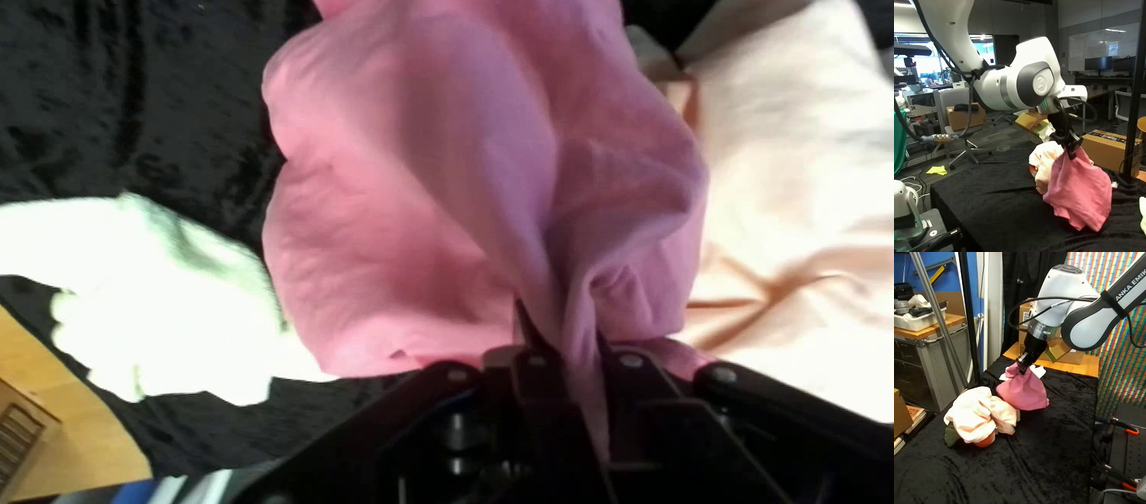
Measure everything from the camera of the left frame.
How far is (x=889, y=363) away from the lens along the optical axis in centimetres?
25.5

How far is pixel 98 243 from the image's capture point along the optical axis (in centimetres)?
36.5

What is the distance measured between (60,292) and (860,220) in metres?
0.472

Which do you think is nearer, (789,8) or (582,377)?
(582,377)

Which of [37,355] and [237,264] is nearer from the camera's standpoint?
[237,264]

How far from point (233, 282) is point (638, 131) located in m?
0.300

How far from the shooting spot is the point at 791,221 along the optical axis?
0.835ft

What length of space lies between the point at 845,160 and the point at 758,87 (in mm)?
48

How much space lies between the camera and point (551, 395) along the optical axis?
113 mm

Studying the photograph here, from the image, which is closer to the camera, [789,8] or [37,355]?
[789,8]

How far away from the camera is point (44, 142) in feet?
1.126

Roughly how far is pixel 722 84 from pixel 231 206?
297 millimetres

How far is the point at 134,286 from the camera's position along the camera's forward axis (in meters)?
0.371

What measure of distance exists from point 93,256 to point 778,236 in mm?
400

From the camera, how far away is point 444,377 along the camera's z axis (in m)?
0.119

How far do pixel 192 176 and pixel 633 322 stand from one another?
1.016 ft

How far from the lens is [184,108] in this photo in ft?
1.089

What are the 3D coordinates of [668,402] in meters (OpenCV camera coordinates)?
(0.041, 0.028, 0.105)

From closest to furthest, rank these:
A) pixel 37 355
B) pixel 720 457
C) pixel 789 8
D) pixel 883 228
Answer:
pixel 720 457 < pixel 883 228 < pixel 789 8 < pixel 37 355

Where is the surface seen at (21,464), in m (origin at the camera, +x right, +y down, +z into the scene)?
(-0.376, 0.188, 0.497)

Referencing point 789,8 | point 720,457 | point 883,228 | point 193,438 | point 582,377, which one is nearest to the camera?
point 720,457

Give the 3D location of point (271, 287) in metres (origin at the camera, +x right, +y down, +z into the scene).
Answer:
(-0.124, 0.026, 0.398)

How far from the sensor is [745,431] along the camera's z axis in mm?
114
